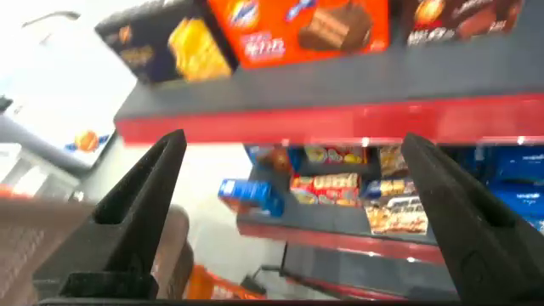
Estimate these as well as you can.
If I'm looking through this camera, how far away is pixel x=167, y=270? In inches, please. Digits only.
12
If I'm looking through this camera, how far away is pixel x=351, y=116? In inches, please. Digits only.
11
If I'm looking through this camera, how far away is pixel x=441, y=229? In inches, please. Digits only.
4
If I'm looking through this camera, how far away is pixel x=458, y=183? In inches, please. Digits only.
4
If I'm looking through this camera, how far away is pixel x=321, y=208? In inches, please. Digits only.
26
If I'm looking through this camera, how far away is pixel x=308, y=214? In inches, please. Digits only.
26
